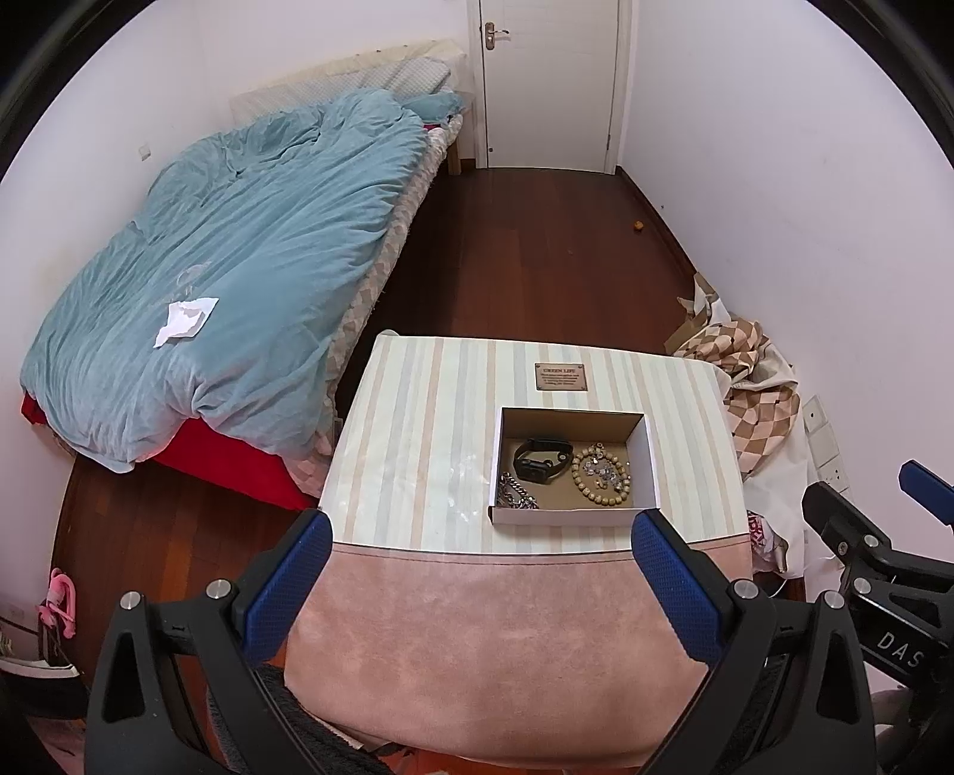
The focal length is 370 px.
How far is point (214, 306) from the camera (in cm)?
41.6
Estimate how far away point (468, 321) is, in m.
1.23
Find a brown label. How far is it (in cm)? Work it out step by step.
Location: (551, 375)
Edges: (535, 377), (585, 377)
Size in pixels = 585 - 535 = 50 px
True size ≈ 7.5 cm
Distance = focal length × true size / size in pixels = 370 × 7.5 / 50 = 55.5 cm
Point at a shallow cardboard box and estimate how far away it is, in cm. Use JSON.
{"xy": [624, 431], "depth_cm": 43.7}
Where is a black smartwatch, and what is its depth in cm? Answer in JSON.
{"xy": [528, 469], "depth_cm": 42.1}
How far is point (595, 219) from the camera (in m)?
1.64
